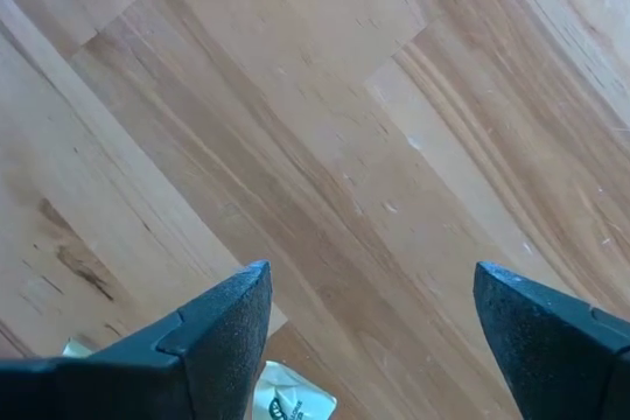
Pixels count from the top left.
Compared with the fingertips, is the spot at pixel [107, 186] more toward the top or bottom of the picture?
Top.
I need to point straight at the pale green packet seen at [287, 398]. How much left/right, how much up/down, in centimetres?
Left: 3.4 centimeters, down: 7.2 centimeters.
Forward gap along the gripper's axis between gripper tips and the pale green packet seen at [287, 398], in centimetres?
2.4 centimeters.
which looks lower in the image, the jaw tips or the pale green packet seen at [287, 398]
The pale green packet seen at [287, 398].
